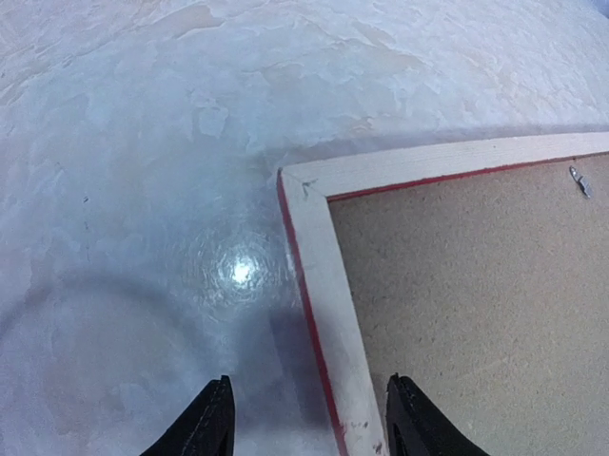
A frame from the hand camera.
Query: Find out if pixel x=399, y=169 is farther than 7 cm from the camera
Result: Yes
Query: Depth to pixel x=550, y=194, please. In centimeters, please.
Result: Looks like 16.8 cm.
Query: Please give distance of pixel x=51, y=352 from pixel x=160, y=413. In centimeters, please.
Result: It comes to 5.8 cm.
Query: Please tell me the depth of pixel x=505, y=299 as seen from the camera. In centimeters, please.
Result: Around 14.7 cm.
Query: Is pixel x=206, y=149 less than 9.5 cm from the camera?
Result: No
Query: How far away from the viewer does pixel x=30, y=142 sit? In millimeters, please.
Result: 135 mm from the camera.
